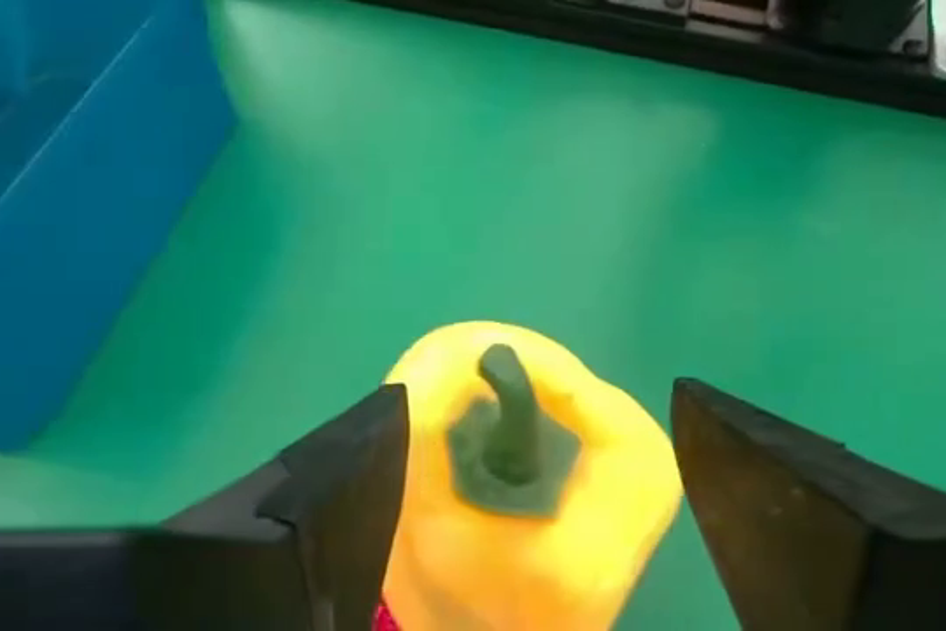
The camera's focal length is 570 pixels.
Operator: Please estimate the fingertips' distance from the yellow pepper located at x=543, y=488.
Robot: Roughly 1.9 cm.
